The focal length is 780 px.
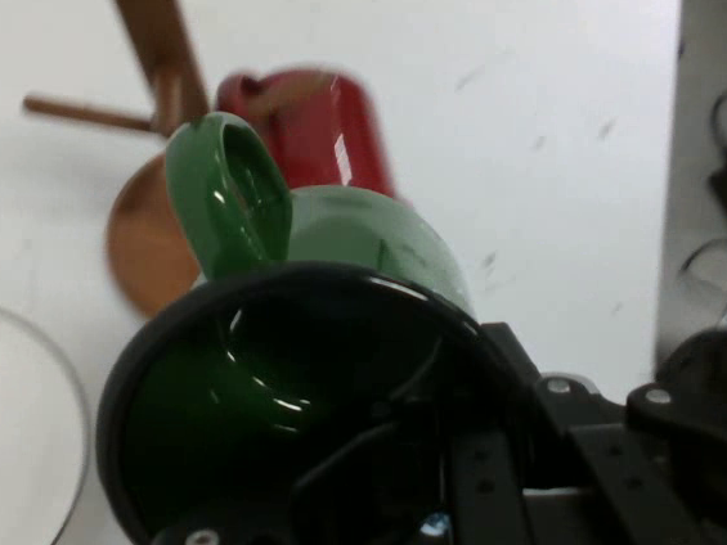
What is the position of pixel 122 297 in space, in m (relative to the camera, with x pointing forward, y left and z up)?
(0.482, 0.149, -0.016)

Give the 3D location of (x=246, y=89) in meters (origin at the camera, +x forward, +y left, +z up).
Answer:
(0.379, 0.057, 0.089)

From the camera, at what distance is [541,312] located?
1.594 ft

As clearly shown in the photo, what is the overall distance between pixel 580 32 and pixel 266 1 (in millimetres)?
231

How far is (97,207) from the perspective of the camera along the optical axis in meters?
0.506

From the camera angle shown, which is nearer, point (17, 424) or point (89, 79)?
point (17, 424)

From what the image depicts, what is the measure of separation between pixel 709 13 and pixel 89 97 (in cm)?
110.4

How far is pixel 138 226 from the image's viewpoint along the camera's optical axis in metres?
0.483

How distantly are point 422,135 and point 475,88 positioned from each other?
56mm

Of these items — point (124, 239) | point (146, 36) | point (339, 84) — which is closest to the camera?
point (146, 36)

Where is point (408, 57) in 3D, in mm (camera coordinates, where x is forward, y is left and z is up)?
(562, -32, 155)

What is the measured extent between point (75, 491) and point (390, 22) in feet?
1.250

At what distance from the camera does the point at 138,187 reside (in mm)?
492

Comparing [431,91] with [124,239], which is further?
[431,91]

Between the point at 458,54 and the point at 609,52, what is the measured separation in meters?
0.109

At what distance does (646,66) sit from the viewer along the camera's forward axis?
56.5 cm

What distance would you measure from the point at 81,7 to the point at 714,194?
0.928 metres

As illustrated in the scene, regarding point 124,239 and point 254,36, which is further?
point 254,36

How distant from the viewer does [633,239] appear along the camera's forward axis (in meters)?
0.508

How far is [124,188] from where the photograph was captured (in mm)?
493

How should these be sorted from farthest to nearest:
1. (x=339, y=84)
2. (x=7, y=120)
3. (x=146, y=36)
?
(x=7, y=120) > (x=339, y=84) > (x=146, y=36)

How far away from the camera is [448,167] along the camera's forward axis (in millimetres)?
526

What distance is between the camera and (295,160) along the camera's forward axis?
388 millimetres
